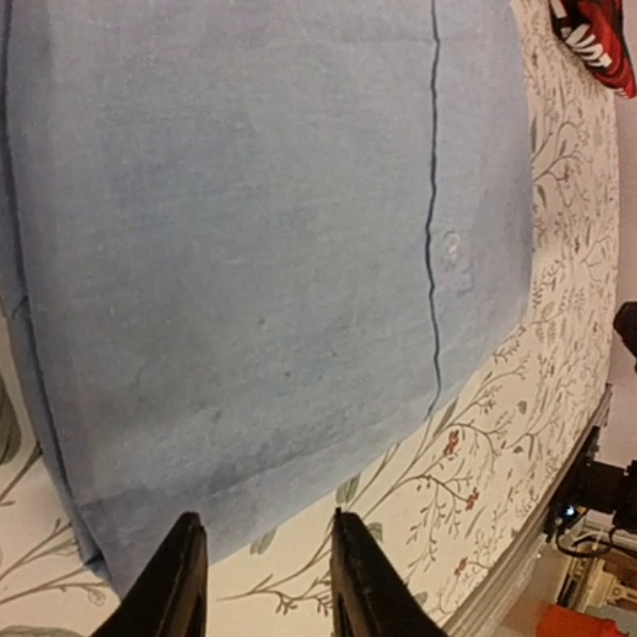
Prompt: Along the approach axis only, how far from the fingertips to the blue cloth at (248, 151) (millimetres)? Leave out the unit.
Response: 66

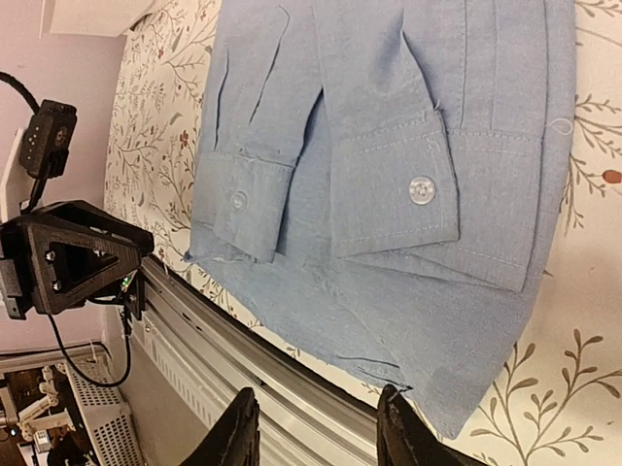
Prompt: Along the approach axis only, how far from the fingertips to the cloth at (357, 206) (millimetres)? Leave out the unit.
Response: 83

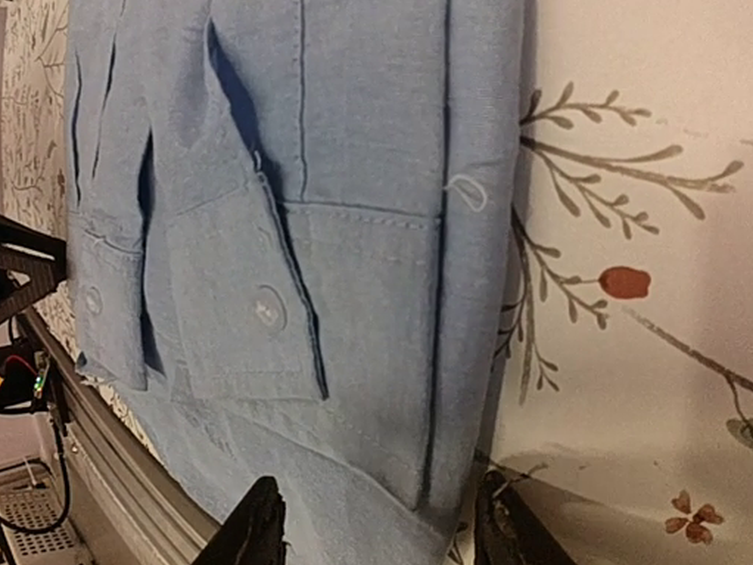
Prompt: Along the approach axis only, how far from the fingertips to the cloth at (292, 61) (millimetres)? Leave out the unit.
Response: 46

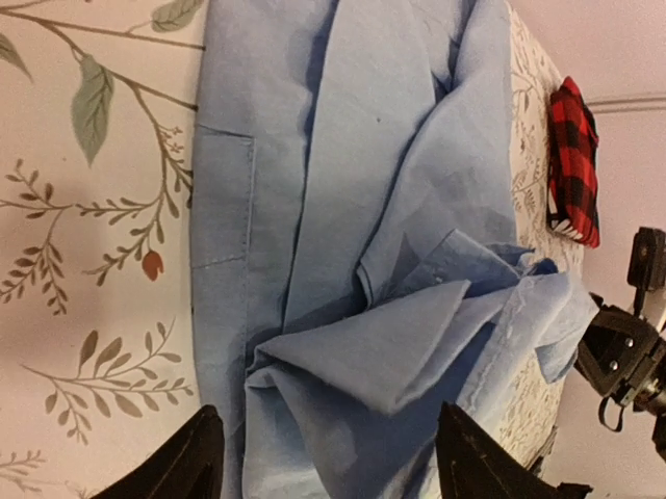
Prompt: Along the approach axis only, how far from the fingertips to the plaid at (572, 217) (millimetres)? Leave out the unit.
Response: 276

